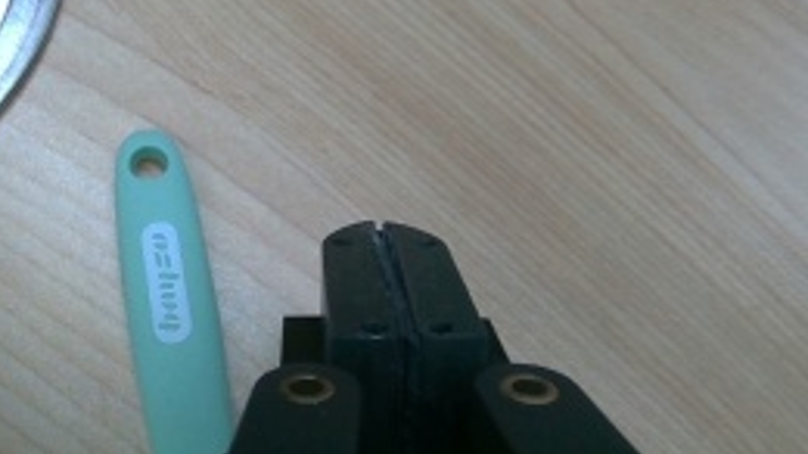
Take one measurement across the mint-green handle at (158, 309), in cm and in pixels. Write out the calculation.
Physical size ≈ 1.7 cm
Opposite edges: (125, 315), (211, 302)
Apparent size = √((211 − 125)² + (315 − 302)²) = 87 px
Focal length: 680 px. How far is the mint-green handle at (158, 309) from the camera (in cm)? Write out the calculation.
Depth = focal length × physical size / apparent size = 680 × 1.7 / 87 = 13.3 cm
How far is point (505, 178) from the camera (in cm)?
16.0
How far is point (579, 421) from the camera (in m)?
0.066
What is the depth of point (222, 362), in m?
0.133
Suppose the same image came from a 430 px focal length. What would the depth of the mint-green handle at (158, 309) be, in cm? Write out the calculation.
Depth = focal length × physical size / apparent size = 430 × 1.7 / 87 = 8.4 cm
